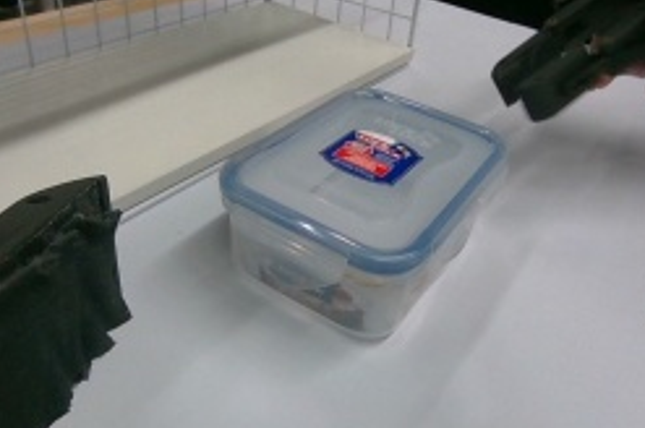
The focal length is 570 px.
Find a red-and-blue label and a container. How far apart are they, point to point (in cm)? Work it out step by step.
Red-and-blue label: at (366, 152), depth: about 25.0 cm
Container: at (356, 191), depth: about 22.6 cm
Difference across the image: about 1.8 cm
Depth difference = 25.0 - 22.6 = 2.4 cm
Distance = sqrt(difference across the image^2 + depth difference^2) = sqrt(1.8^2 + 2.4^2) = 3.0 cm
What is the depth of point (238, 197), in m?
0.22
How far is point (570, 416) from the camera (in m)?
0.21
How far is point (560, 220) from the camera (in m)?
0.31
